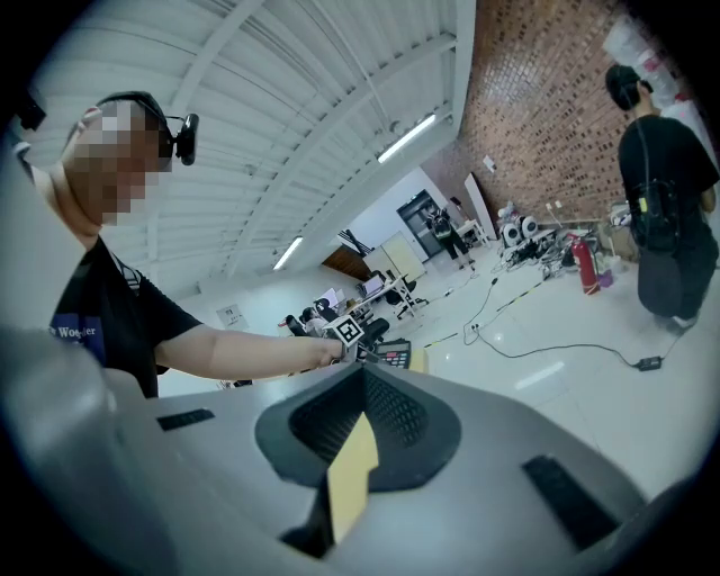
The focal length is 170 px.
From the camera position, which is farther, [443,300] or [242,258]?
[242,258]

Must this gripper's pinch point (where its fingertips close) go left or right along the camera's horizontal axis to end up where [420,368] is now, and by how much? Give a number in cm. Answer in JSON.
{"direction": "right", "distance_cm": 15.3}

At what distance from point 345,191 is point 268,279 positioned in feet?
9.42

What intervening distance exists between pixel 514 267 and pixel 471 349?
1472 mm

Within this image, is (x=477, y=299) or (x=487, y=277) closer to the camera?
(x=477, y=299)

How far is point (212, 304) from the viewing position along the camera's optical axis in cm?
263.6

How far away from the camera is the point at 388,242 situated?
5.78 metres

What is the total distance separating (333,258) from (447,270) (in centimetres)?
384.4

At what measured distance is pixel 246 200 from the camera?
6.494 ft

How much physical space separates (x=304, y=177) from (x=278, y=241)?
1748mm

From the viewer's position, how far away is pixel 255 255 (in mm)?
3440

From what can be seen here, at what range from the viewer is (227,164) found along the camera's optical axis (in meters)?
1.32

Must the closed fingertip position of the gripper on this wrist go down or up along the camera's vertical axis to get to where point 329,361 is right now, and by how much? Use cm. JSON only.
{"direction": "down", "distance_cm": 13.4}

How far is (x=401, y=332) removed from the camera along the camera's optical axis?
2517mm

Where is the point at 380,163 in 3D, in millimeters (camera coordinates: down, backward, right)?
(-2263, -2811, 342)

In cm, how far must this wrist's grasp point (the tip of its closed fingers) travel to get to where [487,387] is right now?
121.7

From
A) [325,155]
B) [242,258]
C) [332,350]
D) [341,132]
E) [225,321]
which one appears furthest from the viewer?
[242,258]

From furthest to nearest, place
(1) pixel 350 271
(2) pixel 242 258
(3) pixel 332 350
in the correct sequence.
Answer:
(1) pixel 350 271
(2) pixel 242 258
(3) pixel 332 350

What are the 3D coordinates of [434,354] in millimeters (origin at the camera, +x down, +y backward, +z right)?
(696, -1506, 700)

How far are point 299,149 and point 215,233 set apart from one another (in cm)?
175.7

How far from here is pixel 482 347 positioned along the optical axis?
45.86 inches

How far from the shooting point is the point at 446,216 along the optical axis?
2942 mm

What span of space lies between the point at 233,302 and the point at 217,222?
1.79 meters

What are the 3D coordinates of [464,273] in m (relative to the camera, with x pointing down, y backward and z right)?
(-0.183, -3.005, 1.964)

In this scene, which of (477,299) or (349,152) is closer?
(477,299)

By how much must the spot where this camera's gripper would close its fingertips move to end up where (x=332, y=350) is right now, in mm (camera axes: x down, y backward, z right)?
(107, -279, -65)

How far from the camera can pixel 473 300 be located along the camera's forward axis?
1910mm
